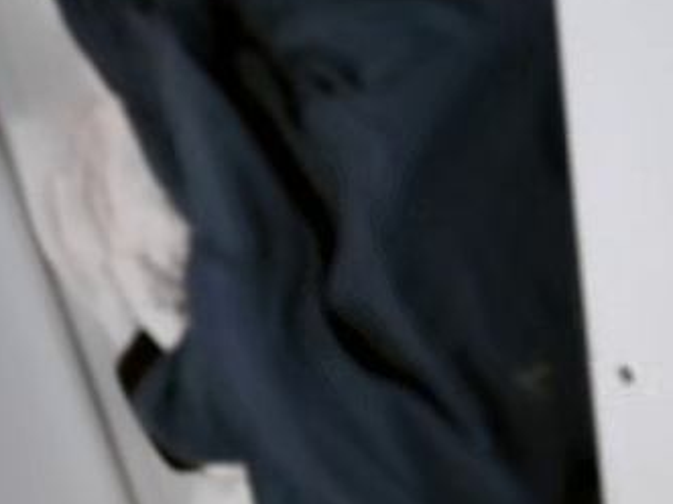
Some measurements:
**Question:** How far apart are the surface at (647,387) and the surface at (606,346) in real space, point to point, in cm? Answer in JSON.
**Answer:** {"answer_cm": 2.7}

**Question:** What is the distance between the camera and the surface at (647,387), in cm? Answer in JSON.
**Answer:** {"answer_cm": 30.1}

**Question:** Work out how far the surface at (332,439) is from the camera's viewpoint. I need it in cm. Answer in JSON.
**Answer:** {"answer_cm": 61.3}

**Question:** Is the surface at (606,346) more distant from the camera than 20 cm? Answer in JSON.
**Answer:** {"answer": true}

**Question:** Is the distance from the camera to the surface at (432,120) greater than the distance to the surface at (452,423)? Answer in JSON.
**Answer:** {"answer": false}

